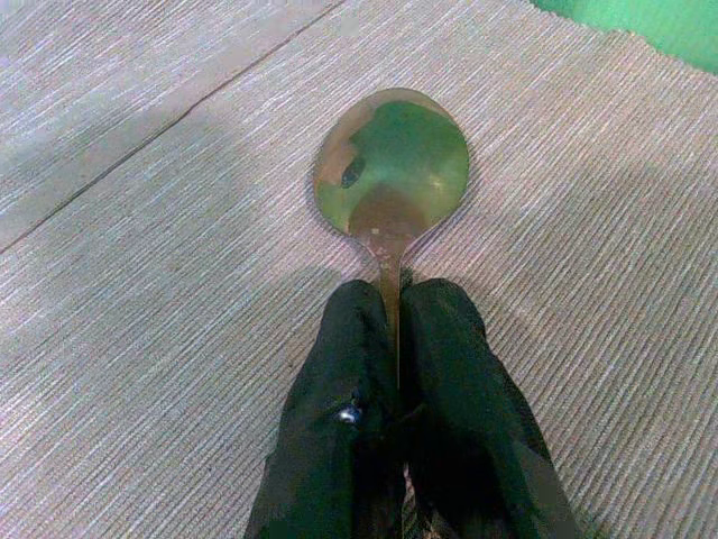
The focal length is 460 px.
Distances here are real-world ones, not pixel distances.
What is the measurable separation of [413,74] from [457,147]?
1.37 inches

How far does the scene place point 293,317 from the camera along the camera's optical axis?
10.4 centimetres

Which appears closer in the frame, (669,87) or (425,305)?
(425,305)

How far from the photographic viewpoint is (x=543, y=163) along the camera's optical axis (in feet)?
0.397

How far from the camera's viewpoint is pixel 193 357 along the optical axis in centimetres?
10.1

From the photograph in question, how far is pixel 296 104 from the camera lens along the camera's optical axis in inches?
5.43

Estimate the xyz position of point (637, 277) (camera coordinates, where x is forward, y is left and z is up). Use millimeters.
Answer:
(103, -63, -3)

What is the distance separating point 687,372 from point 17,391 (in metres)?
0.144

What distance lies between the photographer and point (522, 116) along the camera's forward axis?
130 mm

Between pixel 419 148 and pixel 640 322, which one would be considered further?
pixel 419 148

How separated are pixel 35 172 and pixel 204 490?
10.3cm

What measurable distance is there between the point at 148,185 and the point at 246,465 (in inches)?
3.16

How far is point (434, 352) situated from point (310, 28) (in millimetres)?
127

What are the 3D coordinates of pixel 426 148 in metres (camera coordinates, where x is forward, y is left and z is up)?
(0.122, -0.018, 0.032)

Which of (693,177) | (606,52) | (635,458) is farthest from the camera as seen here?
(606,52)

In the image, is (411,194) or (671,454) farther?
(411,194)

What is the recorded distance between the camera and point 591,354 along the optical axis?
0.096 m

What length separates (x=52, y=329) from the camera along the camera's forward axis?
107 millimetres

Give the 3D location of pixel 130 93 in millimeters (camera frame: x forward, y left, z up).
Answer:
(145, 73, 55)

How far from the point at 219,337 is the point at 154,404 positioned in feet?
0.063

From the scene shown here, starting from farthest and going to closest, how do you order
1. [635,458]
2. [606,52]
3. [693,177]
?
[606,52]
[693,177]
[635,458]

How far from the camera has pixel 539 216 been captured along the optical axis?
11.3cm

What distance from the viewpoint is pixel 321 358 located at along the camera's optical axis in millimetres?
82
